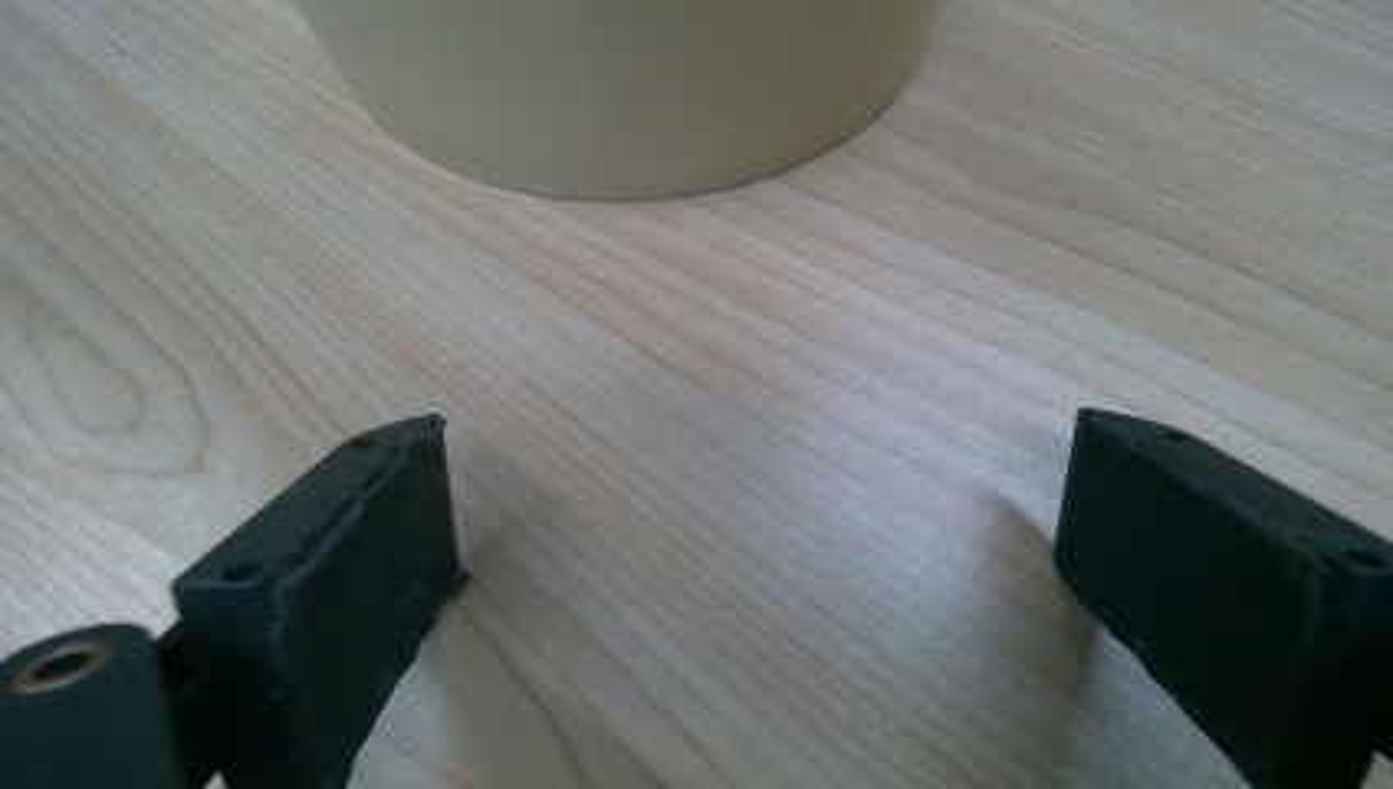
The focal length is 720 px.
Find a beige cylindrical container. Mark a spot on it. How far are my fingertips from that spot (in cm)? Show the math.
Where the fingertips would meet: at (751, 435), depth ≈ 11.2 cm
Beige cylindrical container: at (602, 100), depth ≈ 11.2 cm
Forward = object depth - fingertip depth = 11.2 - 11.2 = 0.0 cm
Right of the fingertips ≈ -2.3 cm
Down from the fingertips ≈ -5.3 cm
Total distance = √(forward² + right² + down²) = √(0.0² + (-2.3)² + (-5.3)²) = 5.8 cm
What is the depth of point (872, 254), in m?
0.126
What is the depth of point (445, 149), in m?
0.130
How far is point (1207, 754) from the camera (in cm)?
8.8
